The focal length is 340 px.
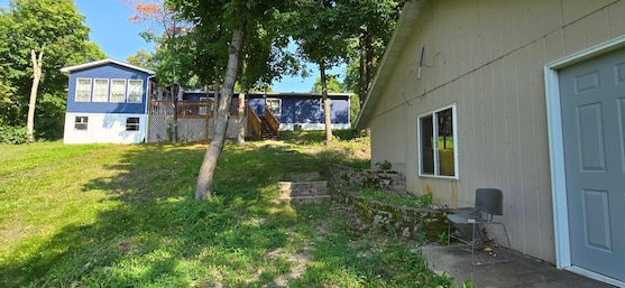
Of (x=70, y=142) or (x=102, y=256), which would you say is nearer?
(x=102, y=256)

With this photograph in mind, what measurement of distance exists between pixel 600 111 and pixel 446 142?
2.75 m

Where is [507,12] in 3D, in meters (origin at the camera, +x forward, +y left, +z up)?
(4.14, -2.42, 1.63)

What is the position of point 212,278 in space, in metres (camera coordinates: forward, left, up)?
(3.83, 1.12, -1.51)

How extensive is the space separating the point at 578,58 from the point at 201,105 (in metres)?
18.4

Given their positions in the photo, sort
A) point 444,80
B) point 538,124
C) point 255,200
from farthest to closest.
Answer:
point 255,200
point 444,80
point 538,124

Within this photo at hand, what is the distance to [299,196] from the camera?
7.81m

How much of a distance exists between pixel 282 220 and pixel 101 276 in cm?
291

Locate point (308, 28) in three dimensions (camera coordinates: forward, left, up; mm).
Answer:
(6591, 85, 2264)

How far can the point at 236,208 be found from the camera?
22.5 feet

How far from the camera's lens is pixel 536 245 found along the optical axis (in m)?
3.62

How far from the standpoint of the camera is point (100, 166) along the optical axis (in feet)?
38.1

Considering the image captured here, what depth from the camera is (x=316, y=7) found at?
6.71 metres

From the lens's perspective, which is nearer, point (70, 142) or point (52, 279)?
point (52, 279)

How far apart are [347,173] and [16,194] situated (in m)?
8.22

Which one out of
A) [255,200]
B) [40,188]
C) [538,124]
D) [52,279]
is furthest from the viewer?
[40,188]

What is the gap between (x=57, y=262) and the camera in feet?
15.9

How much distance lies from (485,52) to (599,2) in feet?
5.38

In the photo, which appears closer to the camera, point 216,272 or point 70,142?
point 216,272

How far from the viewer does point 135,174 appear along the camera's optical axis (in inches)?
402

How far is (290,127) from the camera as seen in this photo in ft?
80.7

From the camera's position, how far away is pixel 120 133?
63.9ft

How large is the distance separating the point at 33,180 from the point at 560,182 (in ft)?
39.8
